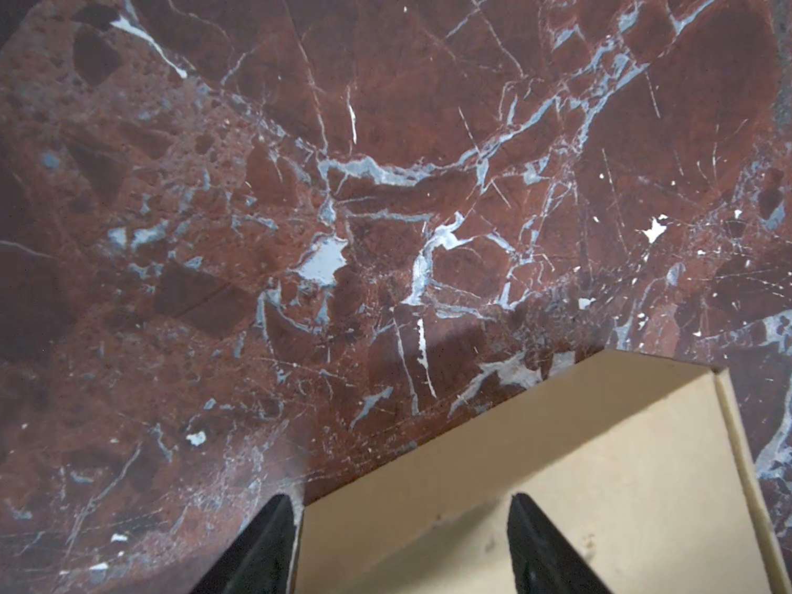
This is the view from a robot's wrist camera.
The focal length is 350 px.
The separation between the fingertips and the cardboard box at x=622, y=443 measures 6.9 cm.
